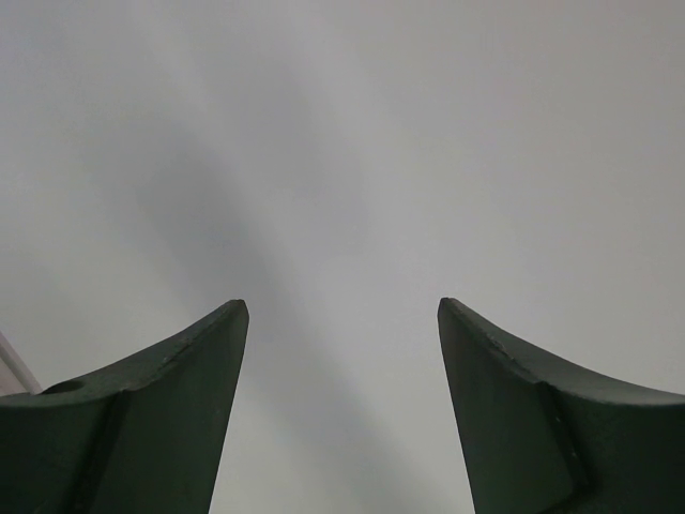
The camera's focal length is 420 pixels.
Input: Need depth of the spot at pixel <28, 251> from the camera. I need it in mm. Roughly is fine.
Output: 322
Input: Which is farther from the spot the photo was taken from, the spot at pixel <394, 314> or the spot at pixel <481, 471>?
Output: spot at pixel <394, 314>
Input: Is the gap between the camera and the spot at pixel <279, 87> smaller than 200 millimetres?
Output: no
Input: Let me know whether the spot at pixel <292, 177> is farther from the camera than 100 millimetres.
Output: yes
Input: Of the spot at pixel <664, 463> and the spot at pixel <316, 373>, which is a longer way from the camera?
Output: spot at pixel <316, 373>
